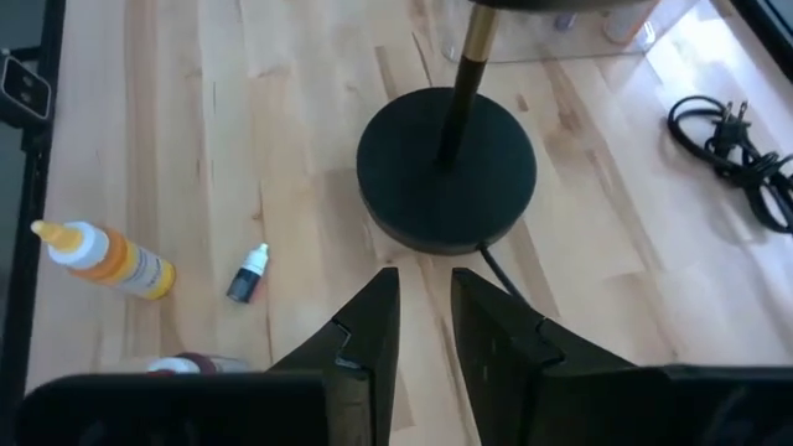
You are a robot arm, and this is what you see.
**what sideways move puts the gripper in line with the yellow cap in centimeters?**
Left by 20.2 cm

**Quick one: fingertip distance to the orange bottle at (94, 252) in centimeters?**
23.5 cm

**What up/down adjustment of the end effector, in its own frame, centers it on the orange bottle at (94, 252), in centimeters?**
Down by 4.8 cm

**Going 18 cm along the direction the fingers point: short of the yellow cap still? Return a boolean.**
False

